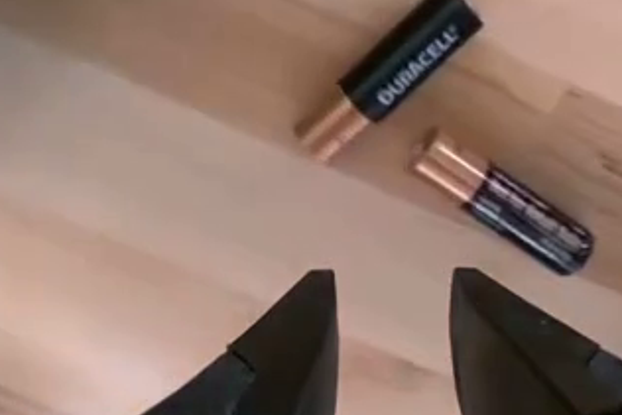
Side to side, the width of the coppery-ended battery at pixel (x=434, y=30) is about 1.3 centimeters.
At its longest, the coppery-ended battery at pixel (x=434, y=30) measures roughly 4.8 centimeters.
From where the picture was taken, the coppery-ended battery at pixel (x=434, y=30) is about 13.7 centimeters away.
